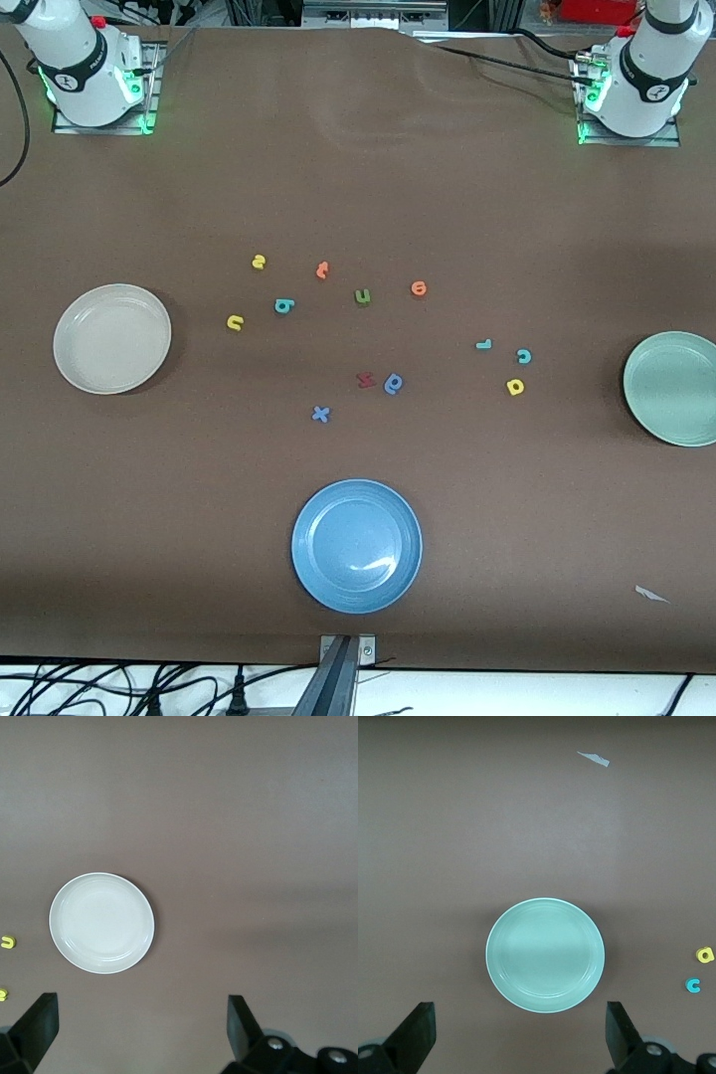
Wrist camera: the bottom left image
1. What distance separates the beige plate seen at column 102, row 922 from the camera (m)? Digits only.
0.554
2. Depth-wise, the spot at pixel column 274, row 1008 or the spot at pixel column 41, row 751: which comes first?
spot at pixel column 41, row 751
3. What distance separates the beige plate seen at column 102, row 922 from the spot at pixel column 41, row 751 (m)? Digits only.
0.325
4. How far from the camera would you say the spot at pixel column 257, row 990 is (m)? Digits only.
0.593
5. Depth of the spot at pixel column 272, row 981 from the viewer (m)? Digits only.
0.590
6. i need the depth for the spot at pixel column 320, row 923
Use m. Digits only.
0.566
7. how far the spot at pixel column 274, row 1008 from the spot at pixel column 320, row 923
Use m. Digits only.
0.199
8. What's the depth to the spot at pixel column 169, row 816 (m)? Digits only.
0.520
